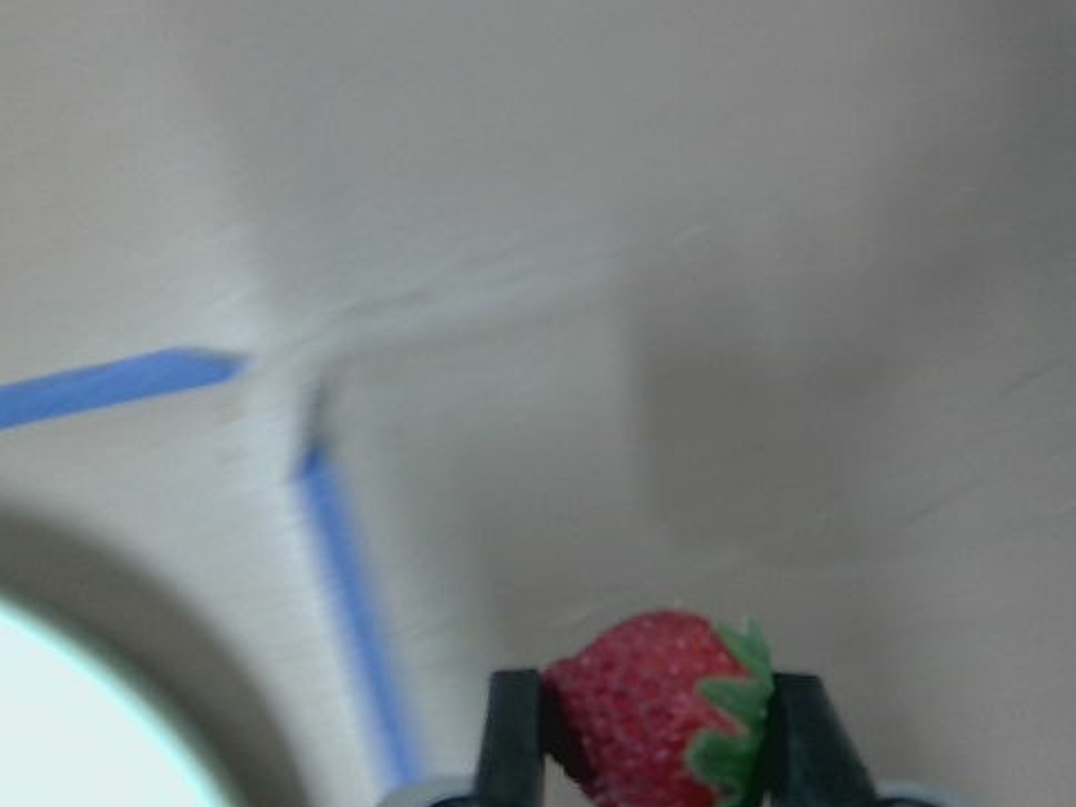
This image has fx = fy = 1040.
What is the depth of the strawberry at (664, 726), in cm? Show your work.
Actual size ≈ 2.9 cm
Opposite edges: (564, 726), (764, 726)
Apparent size = 764 - 564 = 200 px
Distance = focal length · actual size / apparent size = 1040 · 2.9 / 200 = 15.1 cm
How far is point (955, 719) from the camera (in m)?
0.231
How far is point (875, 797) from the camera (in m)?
0.114
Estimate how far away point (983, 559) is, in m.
0.223
